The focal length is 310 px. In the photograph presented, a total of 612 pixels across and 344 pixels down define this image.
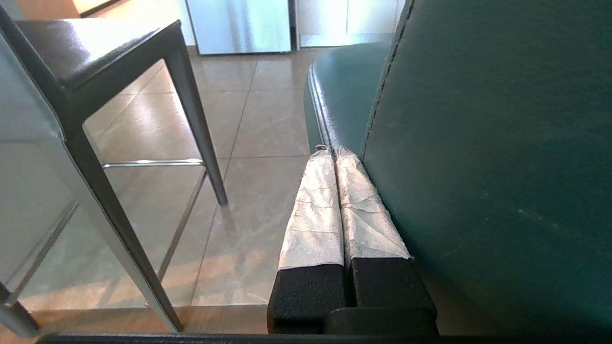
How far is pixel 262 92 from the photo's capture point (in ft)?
5.54

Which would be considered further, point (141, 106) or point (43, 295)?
point (141, 106)

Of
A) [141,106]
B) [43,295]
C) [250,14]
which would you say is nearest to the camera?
[43,295]

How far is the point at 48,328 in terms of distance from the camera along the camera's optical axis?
73.8cm

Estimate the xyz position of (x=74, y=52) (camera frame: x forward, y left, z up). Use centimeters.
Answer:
(48.7, 37.6, 19.8)

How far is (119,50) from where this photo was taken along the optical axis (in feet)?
1.65

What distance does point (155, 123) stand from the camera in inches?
57.57

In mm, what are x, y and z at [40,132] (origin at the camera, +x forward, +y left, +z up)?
(370, 327, 53)

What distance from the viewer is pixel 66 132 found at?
38.8cm

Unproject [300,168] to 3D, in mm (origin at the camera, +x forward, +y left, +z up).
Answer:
(1189, 29, 29)

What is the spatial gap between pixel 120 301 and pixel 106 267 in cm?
13.1

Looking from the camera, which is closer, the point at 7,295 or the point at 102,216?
the point at 102,216

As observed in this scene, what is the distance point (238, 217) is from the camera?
3.295 ft

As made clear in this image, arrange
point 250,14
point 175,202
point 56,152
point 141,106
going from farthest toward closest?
point 250,14 > point 141,106 > point 175,202 > point 56,152

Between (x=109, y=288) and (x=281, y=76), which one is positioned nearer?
(x=109, y=288)

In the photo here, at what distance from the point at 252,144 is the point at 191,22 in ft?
3.96

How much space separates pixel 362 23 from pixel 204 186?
1615 mm

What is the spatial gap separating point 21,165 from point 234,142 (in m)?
0.69

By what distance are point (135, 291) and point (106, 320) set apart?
0.282 feet

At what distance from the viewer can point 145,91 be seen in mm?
1727

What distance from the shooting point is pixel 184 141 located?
1344mm

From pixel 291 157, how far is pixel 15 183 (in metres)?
0.86

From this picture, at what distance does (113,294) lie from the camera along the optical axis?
799 millimetres
